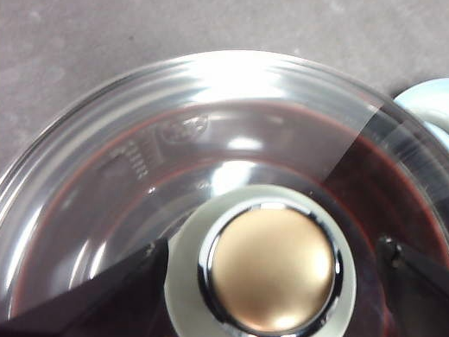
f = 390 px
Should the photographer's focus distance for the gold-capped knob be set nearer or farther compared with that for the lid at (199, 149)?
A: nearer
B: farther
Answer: A
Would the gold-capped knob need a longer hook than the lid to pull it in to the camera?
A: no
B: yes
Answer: A
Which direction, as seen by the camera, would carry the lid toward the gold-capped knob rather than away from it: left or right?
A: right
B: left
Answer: A
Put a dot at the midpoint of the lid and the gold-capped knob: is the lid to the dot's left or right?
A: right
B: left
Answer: B
